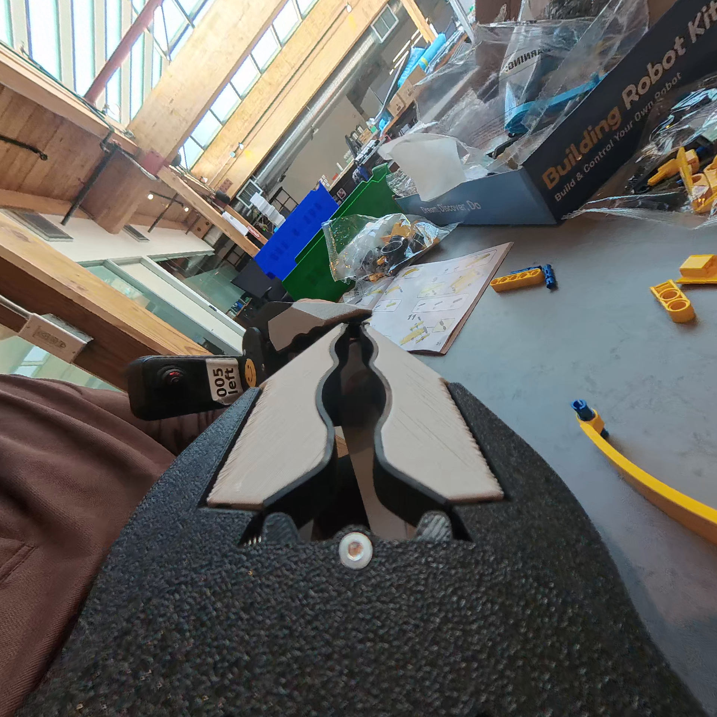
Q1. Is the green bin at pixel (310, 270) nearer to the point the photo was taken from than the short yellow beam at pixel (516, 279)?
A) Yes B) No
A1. B)

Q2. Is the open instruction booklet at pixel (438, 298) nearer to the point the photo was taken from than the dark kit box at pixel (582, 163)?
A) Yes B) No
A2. B)

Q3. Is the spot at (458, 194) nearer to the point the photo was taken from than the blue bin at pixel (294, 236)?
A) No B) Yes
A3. B)

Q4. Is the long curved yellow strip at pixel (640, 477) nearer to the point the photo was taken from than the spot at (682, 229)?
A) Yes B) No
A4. A)

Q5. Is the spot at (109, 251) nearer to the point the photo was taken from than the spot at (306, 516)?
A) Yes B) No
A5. B)

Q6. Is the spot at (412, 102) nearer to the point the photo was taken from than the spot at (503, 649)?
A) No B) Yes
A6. A)

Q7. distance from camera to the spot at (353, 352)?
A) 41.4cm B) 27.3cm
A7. B)

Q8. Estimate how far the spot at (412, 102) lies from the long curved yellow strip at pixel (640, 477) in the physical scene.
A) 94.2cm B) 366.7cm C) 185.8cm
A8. B)

